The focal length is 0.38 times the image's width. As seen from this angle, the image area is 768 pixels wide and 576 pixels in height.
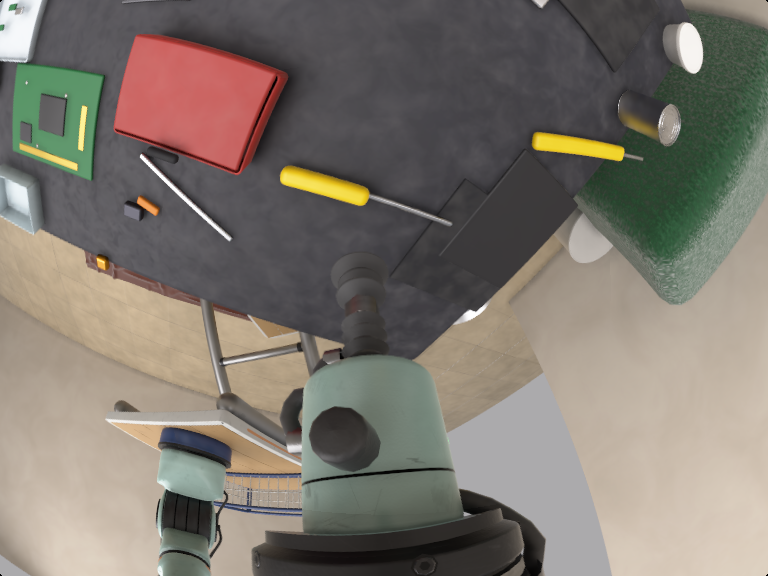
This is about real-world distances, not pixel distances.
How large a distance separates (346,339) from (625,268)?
157.8cm

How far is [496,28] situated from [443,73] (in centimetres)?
10.7

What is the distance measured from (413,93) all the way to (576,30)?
29.1 cm

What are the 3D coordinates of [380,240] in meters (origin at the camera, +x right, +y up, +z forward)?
(-0.006, 0.078, 0.472)

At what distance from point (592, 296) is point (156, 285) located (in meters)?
2.44

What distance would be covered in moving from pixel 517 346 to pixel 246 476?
6.943ft

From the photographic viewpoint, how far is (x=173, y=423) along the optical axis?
16.36 inches

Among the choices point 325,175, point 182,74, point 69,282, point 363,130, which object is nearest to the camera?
point 182,74

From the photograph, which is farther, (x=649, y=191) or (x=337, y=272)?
(x=649, y=191)

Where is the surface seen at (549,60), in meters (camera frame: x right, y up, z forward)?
(0.240, 0.330, 0.277)

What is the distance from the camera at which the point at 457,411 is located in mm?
2944

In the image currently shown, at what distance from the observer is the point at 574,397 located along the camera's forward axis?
44.84 inches

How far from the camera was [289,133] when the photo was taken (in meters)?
0.34

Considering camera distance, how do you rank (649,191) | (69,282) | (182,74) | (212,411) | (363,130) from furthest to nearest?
1. (69,282)
2. (649,191)
3. (212,411)
4. (363,130)
5. (182,74)

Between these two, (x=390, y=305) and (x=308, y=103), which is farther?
(x=390, y=305)

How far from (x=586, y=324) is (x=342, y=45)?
5.006 feet

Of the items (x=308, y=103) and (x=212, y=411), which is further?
(x=212, y=411)

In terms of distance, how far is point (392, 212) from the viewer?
1.441ft

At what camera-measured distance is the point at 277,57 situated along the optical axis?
262 mm

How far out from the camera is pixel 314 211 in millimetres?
422

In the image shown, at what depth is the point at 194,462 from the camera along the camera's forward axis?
40.2cm

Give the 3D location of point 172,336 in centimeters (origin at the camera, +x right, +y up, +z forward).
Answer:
(-150.7, -34.6, 165.4)

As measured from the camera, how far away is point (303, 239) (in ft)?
1.49
